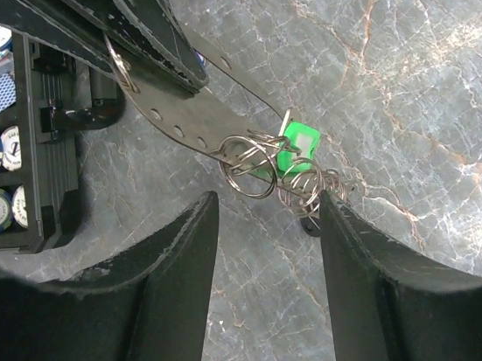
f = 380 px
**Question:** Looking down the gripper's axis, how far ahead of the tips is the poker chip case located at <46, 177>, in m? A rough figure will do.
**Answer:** 0.10 metres

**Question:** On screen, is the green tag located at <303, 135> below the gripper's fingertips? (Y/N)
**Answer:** N

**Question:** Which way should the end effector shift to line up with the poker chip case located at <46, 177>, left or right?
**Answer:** left

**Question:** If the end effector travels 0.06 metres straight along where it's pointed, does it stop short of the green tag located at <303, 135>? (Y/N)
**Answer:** N

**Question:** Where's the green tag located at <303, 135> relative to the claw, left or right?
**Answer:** right

